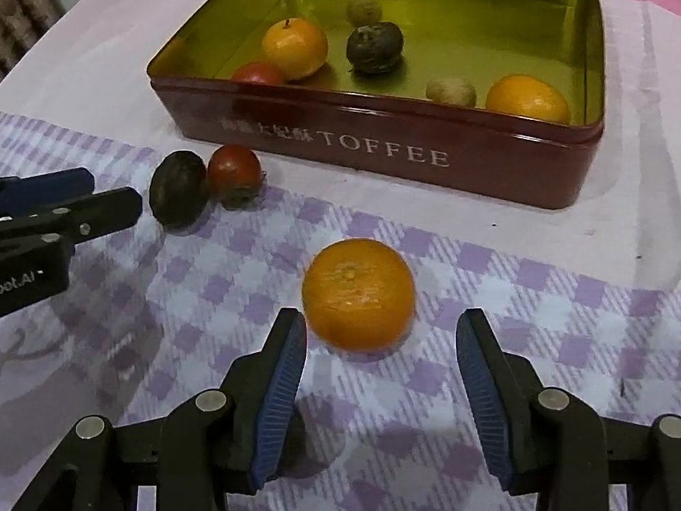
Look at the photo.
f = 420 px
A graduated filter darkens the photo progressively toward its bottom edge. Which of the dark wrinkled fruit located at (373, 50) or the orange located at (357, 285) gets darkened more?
the orange
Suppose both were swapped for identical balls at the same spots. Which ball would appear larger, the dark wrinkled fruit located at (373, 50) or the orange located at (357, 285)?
the orange
